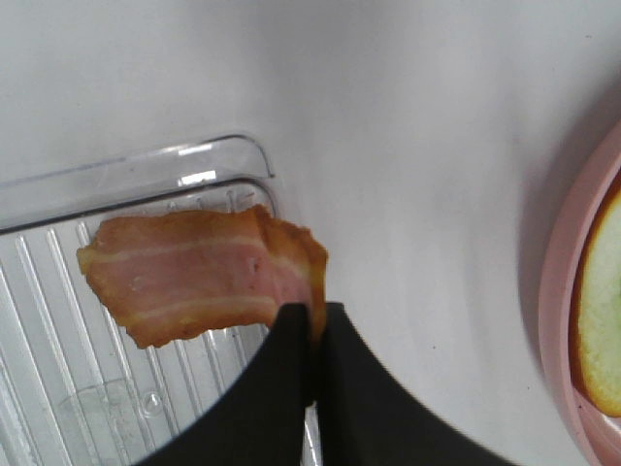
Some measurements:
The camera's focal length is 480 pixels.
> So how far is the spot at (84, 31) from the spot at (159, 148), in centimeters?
About 4.8cm.
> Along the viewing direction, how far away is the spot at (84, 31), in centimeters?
It's roughly 17.2cm from the lens.
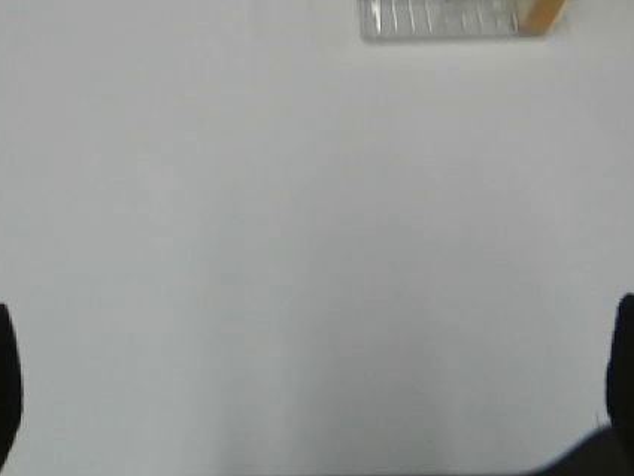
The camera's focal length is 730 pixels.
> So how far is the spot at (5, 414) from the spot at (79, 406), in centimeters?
About 24.6cm.
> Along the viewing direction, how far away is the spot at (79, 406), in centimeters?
It's roughly 35.1cm from the lens.
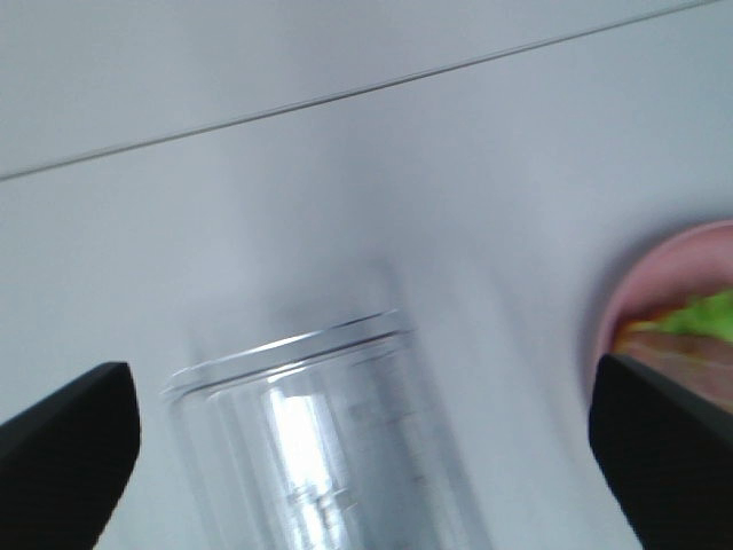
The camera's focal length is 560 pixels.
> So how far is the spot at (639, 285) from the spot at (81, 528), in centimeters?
About 31.7cm.
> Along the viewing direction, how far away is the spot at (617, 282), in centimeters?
It's roughly 35.7cm from the lens.
